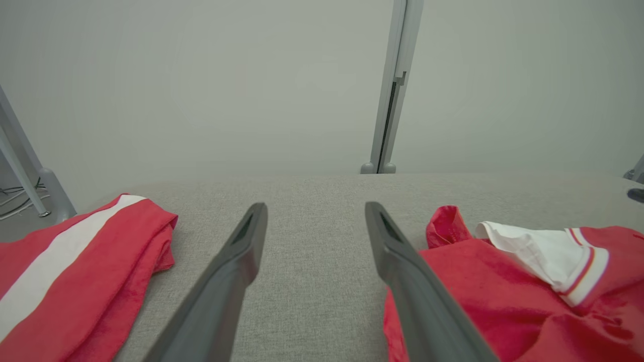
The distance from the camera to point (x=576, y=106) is 73.5 cm.
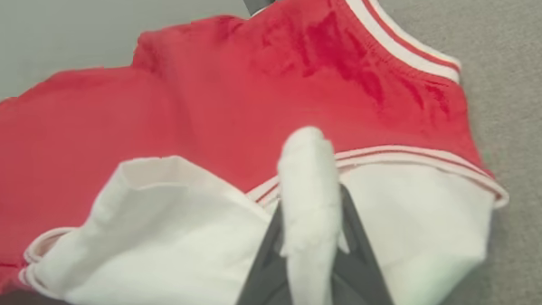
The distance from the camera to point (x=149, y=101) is 30.6 cm.
